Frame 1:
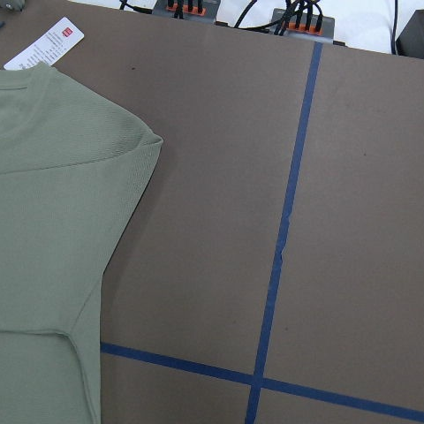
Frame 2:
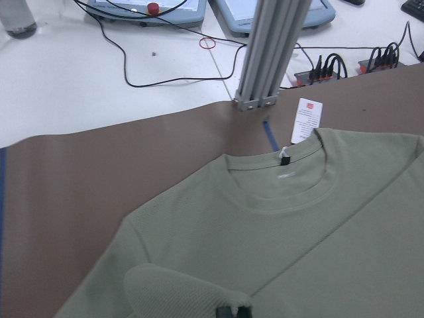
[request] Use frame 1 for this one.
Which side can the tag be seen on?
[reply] left
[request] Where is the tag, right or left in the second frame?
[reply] right
